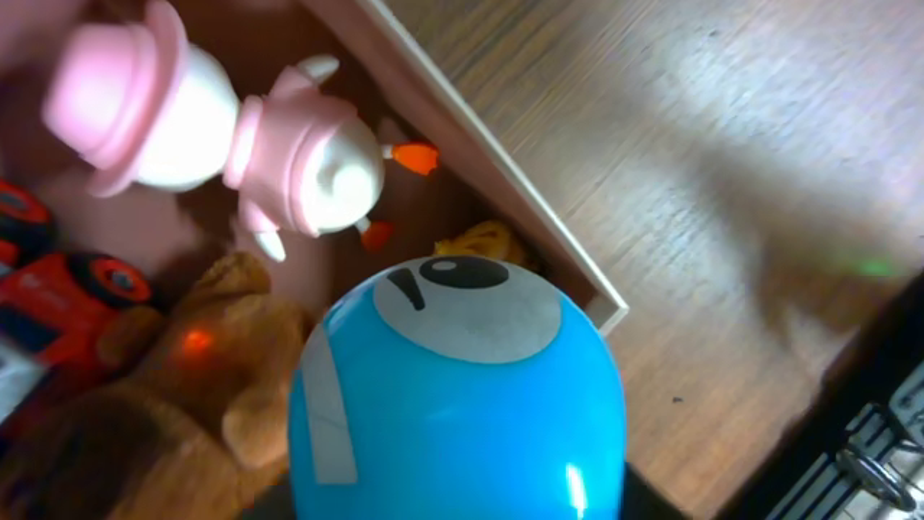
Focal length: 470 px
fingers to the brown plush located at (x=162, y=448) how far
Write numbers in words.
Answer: ninety-three millimetres
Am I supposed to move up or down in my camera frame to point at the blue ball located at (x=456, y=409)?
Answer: up
